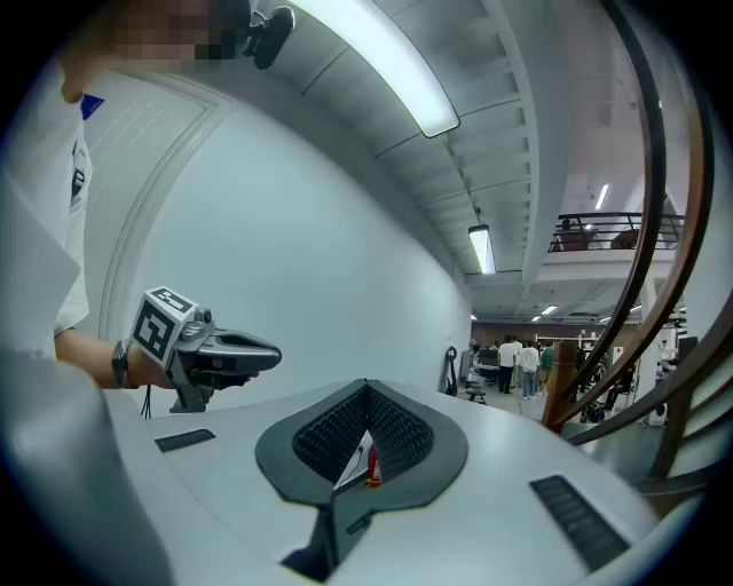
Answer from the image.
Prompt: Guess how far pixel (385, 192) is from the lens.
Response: ~1277 millimeters

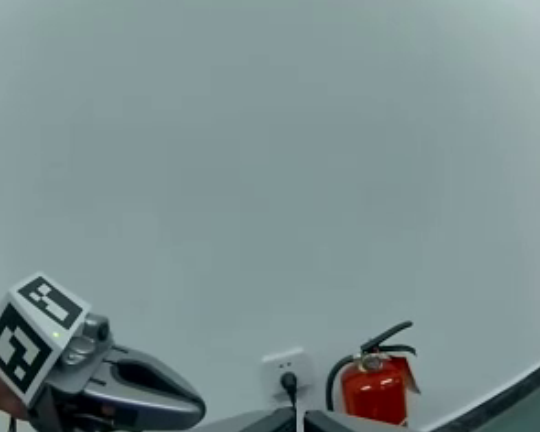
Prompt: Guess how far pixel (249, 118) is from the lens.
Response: ~567 millimeters

